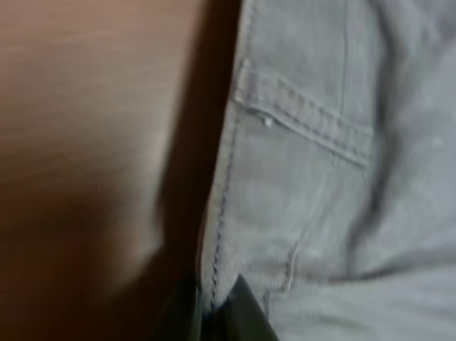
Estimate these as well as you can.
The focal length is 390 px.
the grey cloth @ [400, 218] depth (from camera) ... 13.3 cm
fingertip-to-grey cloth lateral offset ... right 6.4 cm
